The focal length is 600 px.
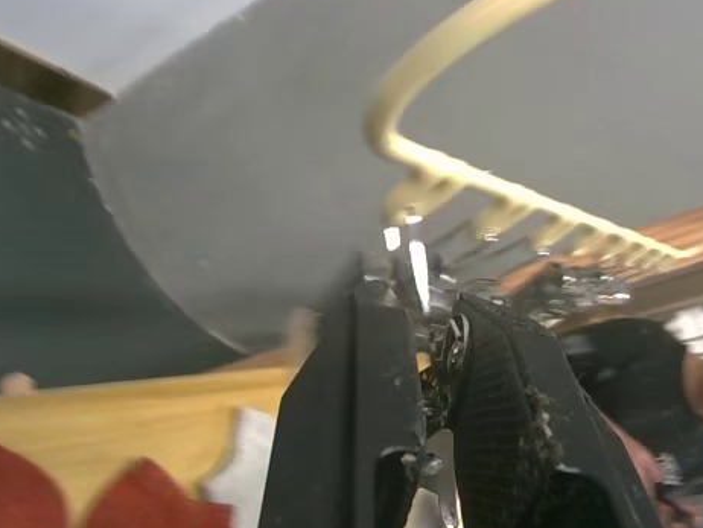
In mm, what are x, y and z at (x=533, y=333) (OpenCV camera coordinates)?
(24, 9, 80)

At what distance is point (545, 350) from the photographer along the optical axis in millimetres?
77

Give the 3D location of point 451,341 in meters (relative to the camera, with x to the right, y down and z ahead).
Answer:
(0.015, 0.012, 0.091)

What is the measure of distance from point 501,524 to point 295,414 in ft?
0.09

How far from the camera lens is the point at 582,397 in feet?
0.23

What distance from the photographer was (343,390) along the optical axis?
6.9cm

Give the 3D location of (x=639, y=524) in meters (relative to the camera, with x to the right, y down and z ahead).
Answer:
(0.028, 0.025, 0.057)

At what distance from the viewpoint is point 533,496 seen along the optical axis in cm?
6.2

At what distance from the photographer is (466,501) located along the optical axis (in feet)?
0.26

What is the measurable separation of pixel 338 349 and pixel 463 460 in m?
0.02

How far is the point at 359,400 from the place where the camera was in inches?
2.57

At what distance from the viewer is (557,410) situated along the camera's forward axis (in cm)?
6.7

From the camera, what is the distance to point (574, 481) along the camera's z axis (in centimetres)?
6.0

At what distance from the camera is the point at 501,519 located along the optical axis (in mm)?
68
